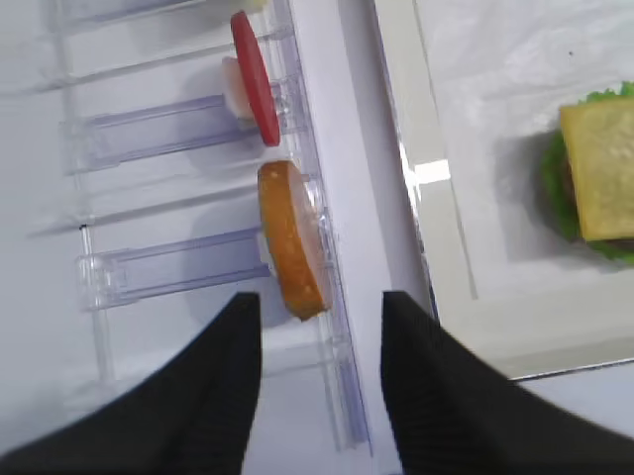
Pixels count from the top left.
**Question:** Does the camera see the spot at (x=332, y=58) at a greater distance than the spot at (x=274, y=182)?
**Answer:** Yes

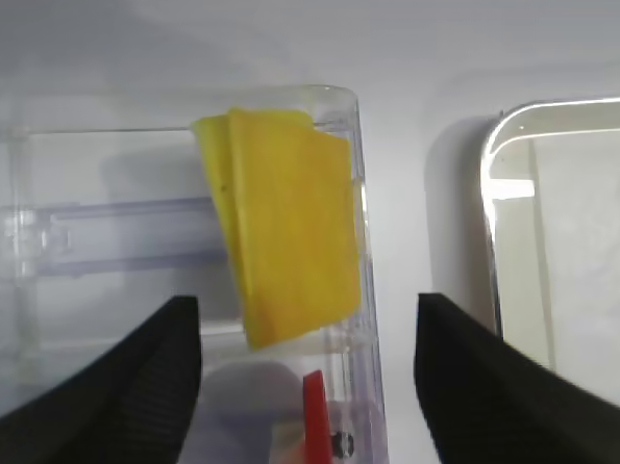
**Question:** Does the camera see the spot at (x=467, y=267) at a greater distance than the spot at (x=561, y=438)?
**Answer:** Yes

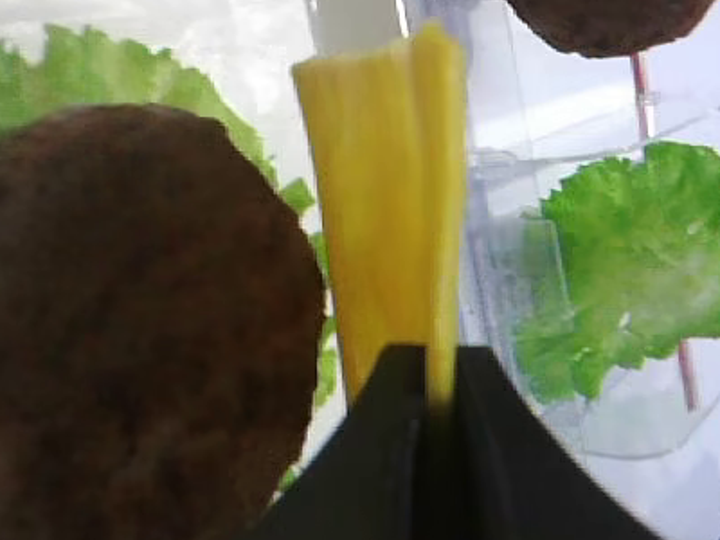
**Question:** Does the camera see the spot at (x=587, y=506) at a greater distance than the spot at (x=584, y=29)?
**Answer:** No

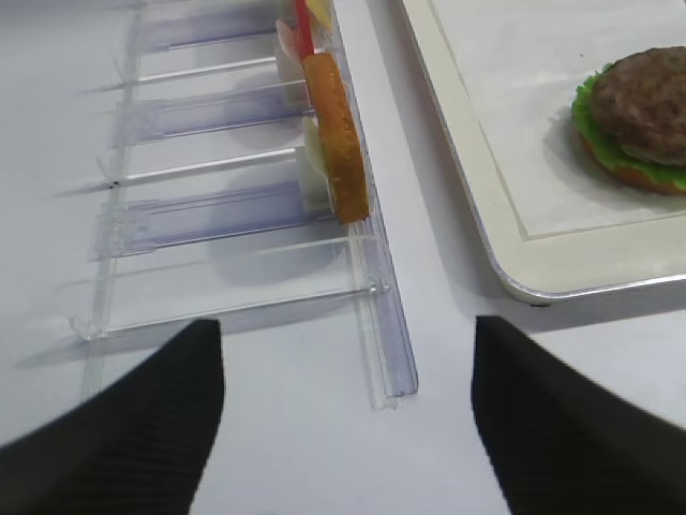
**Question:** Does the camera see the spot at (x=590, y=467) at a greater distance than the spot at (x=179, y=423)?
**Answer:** No

